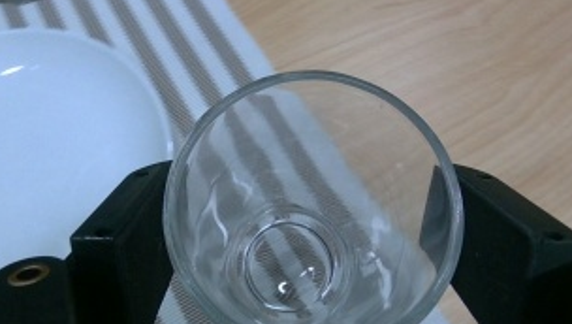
Of the surface at (285,270) and the surface at (6,68), which is a longer way from the camera?
surface at (6,68)

I'd like to know which is nearer the camera: the surface at (384,27) or the surface at (497,257).
surface at (497,257)

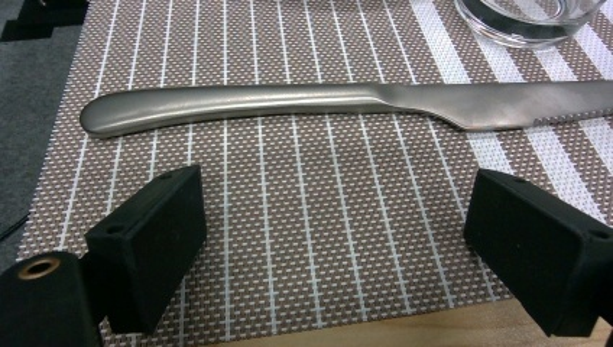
Of the surface at (116,326) and the surface at (94,77), which is a longer way from the camera?
surface at (94,77)

I'd like to know which is nearer the camera: the surface at (70,161) or the surface at (152,273).
surface at (152,273)

